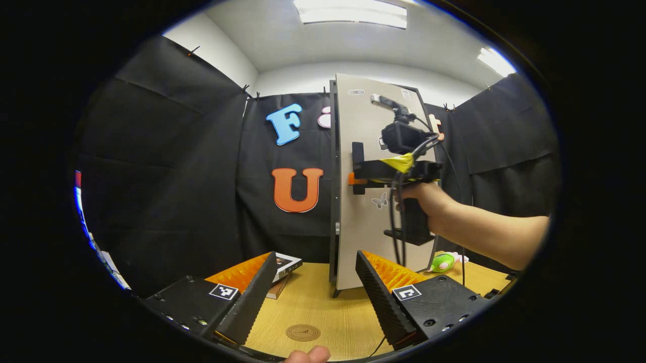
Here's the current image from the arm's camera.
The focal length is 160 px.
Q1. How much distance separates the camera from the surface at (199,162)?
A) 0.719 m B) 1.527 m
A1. A

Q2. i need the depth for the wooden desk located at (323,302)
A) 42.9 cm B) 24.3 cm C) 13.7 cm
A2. A

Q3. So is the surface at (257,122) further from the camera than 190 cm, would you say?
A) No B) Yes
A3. A

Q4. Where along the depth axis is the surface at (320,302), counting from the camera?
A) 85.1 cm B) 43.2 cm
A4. B

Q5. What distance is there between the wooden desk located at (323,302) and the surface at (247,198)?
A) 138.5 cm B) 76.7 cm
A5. B

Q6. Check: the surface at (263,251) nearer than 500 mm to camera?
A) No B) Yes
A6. A

